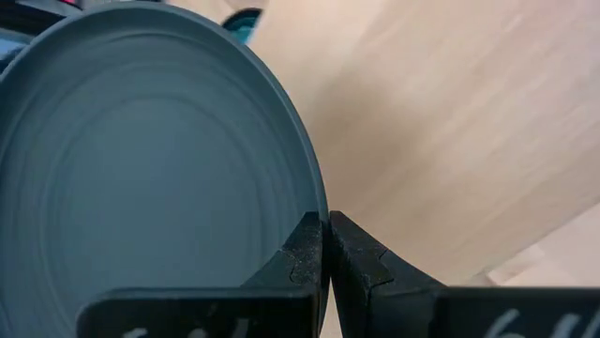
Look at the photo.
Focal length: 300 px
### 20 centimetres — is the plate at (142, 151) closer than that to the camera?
Yes.

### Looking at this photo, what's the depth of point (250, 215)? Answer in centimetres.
Approx. 12.9 centimetres.

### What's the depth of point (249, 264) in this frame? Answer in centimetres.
Approx. 12.8 centimetres.

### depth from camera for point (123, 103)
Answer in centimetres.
Approx. 13.7 centimetres.

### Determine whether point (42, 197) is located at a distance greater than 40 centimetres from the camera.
No.

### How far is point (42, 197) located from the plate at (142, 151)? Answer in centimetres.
Approx. 6.1 centimetres.

